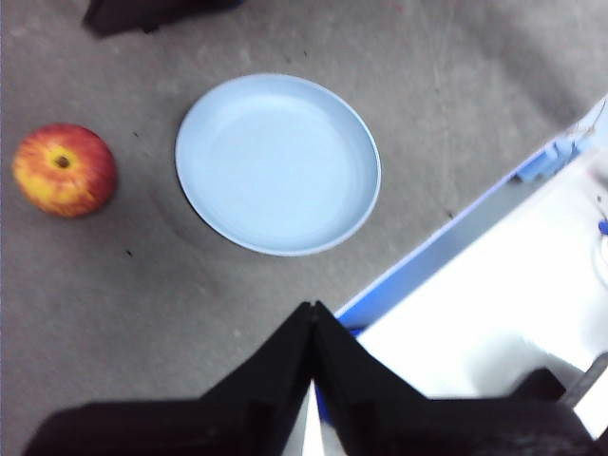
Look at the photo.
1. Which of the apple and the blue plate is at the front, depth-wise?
The apple
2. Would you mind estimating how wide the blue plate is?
198 mm
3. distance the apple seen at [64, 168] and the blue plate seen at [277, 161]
189 mm
